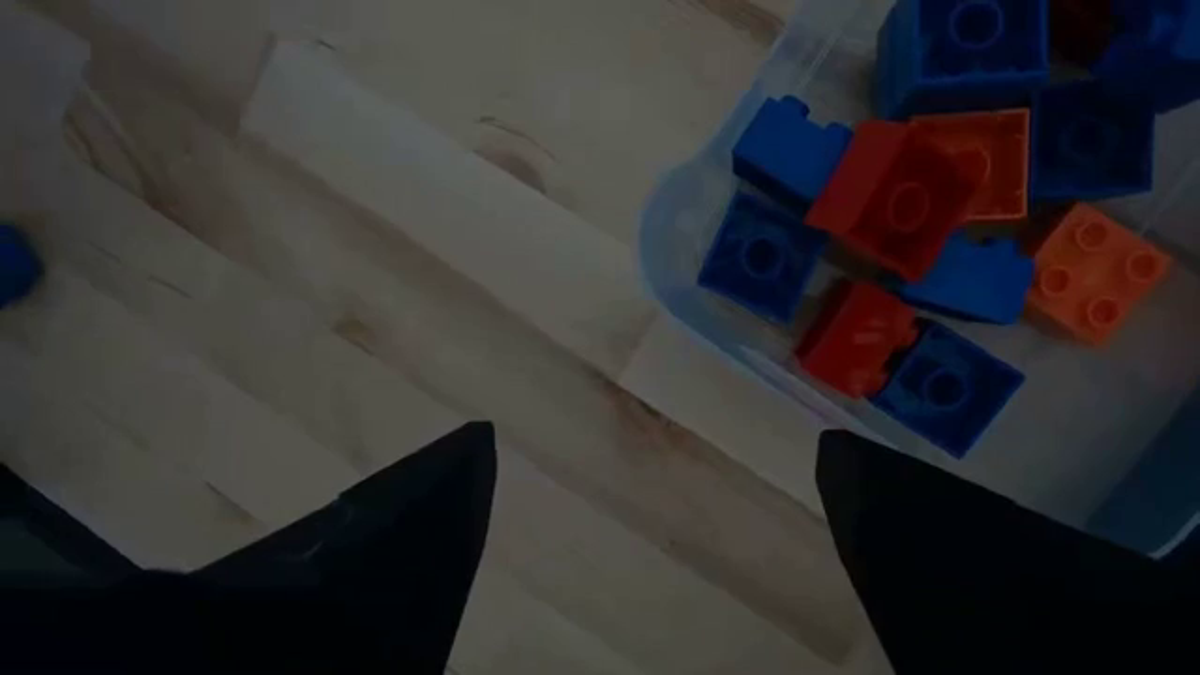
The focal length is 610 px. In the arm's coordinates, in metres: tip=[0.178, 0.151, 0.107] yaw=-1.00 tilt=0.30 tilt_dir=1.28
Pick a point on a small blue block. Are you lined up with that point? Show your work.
Small blue block: pixel (947, 392)
Going straight down, the gripper lands at: (697, 349)
Gap right in the picture: about 0.078 m
Gap up in the picture: about -0.008 m
Picture right, in the arm's axes = (cos(yaw), sin(yaw)) = (cos(-1.00), sin(-1.00)) = (0.540, -0.841)
Picture up, in the arm's axes = (-sin(yaw), cos(yaw)) = (0.841, 0.540)
Move = gap right * picture right + gap up * picture up = 0.078 * (0.540, -0.841) + (-0.008) * (0.841, 0.540) = (0.035, -0.070) m
Goal = tip + move = (0.178, 0.151) + (0.035, -0.070) = (0.213, 0.081) m
Distance to move = sqrt(0.035^2 + (-0.070)^2) = 0.078 m
Lined up (within 0.02 m)? 0.078 >= 0.02, so no
